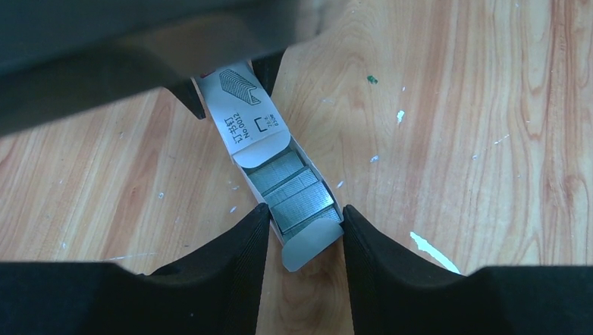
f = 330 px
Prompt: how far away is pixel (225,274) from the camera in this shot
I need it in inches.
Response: 2.7 in.

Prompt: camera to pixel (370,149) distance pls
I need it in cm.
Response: 16.2 cm, roughly.

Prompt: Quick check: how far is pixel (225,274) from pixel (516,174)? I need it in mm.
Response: 142 mm or so.

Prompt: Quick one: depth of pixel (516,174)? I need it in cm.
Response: It's about 14.8 cm away.

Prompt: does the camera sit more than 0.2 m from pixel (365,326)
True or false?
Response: false

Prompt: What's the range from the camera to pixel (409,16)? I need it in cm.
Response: Its depth is about 18.0 cm.

